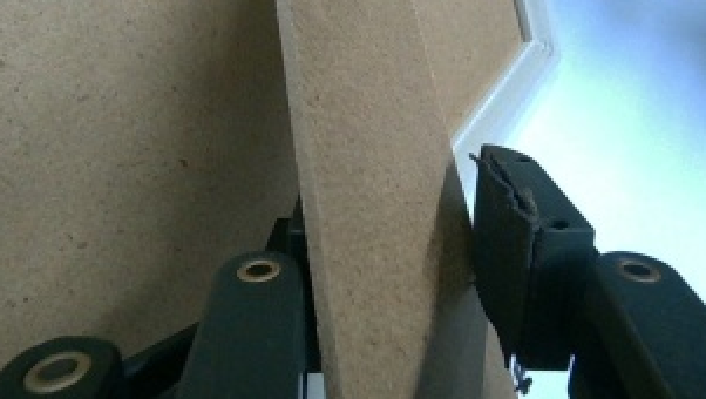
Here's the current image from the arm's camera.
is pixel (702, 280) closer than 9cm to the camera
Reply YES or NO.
NO
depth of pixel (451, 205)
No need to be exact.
around 9cm
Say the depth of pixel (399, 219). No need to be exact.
around 9cm
